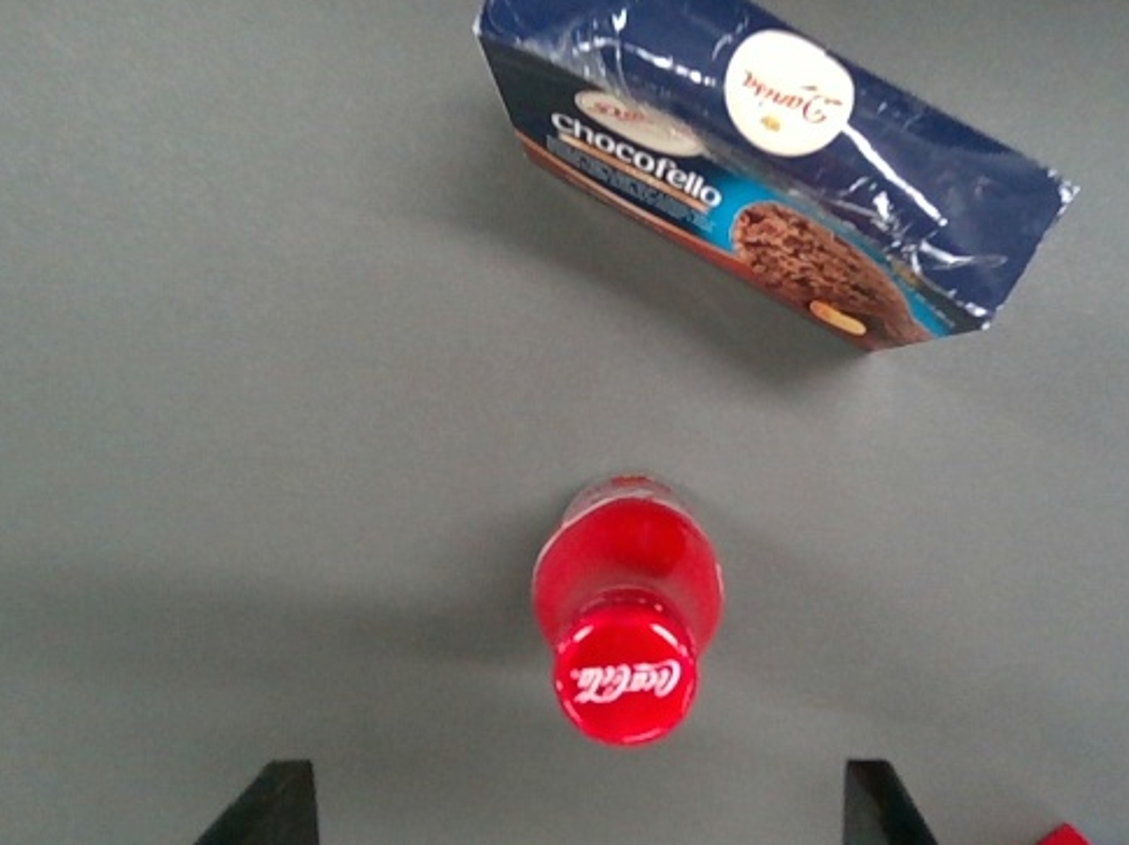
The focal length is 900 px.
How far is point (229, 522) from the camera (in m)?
0.349
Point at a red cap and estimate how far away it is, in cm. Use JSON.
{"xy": [625, 664], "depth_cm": 16.8}
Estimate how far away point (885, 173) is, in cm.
22.1
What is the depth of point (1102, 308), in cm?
34.6
